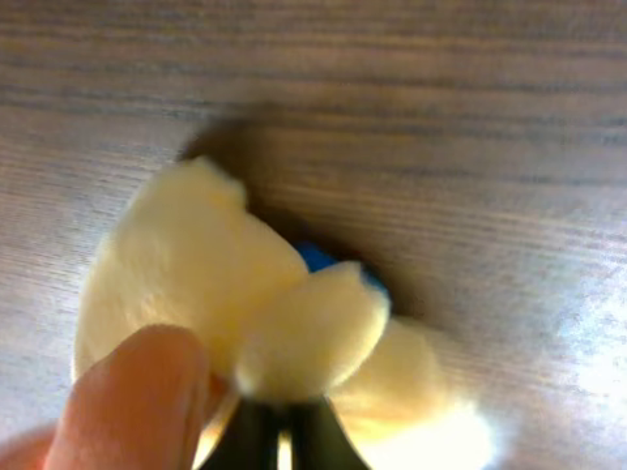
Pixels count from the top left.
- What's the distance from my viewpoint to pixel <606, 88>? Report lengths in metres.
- approx. 0.094 metres
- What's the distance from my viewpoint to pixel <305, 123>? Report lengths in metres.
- approx. 0.109 metres
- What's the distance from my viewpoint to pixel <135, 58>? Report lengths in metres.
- approx. 0.109 metres
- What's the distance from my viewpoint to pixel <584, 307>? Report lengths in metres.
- approx. 0.119 metres
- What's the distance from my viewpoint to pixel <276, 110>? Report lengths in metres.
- approx. 0.109 metres
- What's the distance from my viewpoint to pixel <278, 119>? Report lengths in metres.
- approx. 0.110 metres
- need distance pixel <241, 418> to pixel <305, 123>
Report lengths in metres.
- approx. 0.072 metres
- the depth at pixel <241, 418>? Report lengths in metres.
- approx. 0.068 metres
